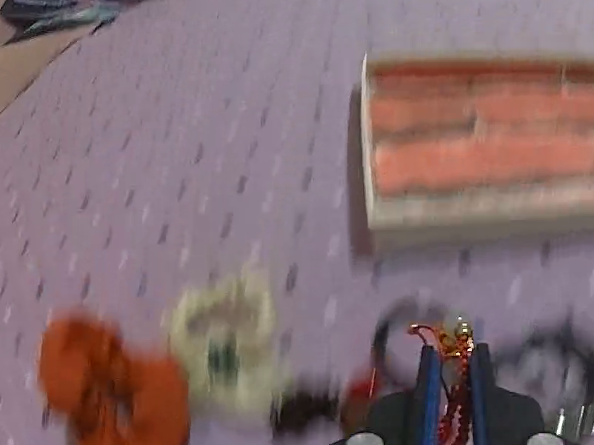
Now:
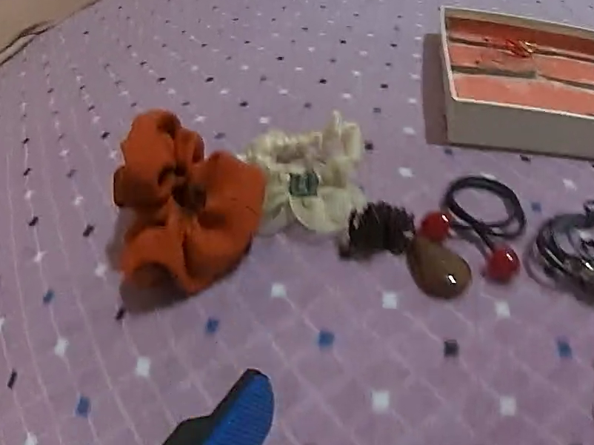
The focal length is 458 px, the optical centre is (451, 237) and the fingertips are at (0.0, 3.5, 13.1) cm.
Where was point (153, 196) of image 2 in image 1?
[82, 414]
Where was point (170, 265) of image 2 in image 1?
out of view
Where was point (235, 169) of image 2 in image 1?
[150, 375]
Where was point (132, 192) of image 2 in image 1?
[63, 406]
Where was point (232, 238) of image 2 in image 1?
[165, 442]
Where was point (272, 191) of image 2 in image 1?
[194, 376]
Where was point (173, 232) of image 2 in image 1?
out of view
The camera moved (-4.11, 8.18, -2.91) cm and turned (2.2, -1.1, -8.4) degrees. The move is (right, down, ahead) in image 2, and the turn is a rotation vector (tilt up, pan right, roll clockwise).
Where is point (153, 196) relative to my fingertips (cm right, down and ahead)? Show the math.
Match in image 1: (82, 414)
Lens distortion: too large to triangulate
Depth by eye ≈ 17.8 cm
Right of the camera ≈ -13.8 cm
Down from the camera ≈ -1.9 cm
From the fingertips = (right, down, depth) - fingertips = (-13.8, -1.9, 17.8) - (0.0, 3.5, 13.1) = (-13.8, -5.4, 4.7) cm
Would the fingertips close on that exact spot? no
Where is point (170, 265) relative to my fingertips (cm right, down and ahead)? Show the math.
Match in image 1: out of view, so can't triangulate
Depth by eye ≈ 17.1 cm
Right of the camera ≈ -12.2 cm
Down from the camera ≈ 1.2 cm
From the fingertips = (right, down, depth) - fingertips = (-12.2, 1.2, 17.1) - (0.0, 3.5, 13.1) = (-12.2, -2.3, 4.0) cm
Would the fingertips close on that exact spot? no
